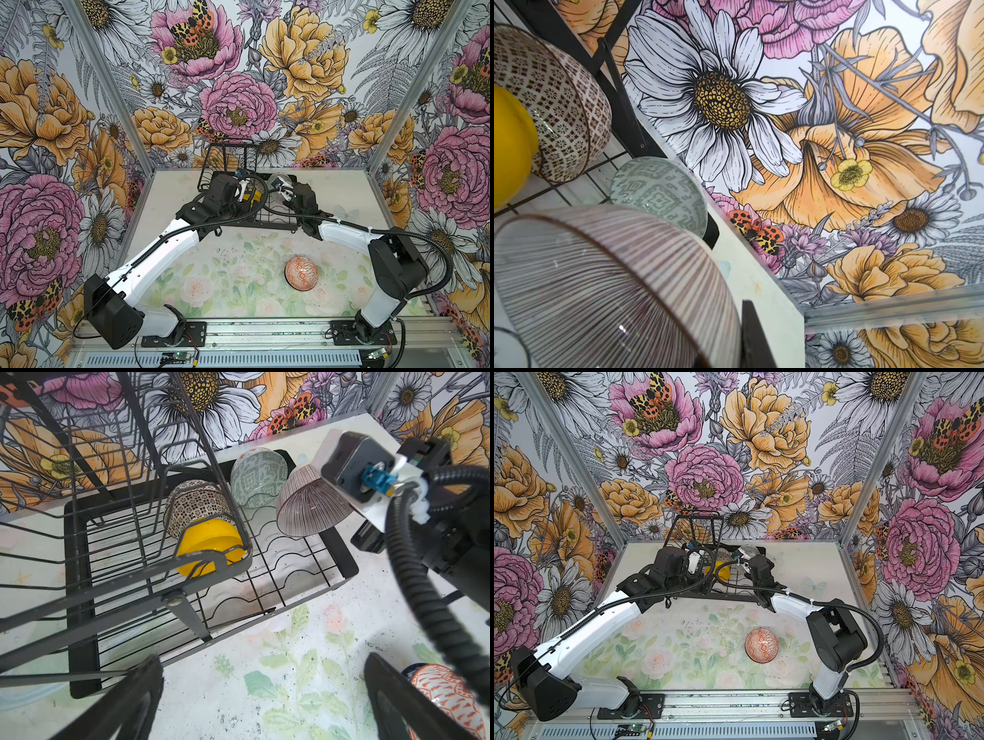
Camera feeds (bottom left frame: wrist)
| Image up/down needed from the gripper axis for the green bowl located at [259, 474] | up |
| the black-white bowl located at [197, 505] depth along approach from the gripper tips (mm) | 253 |
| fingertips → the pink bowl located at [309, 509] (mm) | 252 |
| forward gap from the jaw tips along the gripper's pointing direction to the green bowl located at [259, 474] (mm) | 397 |
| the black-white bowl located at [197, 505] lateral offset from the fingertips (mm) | left by 100 |
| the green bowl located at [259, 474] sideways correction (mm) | left by 4 |
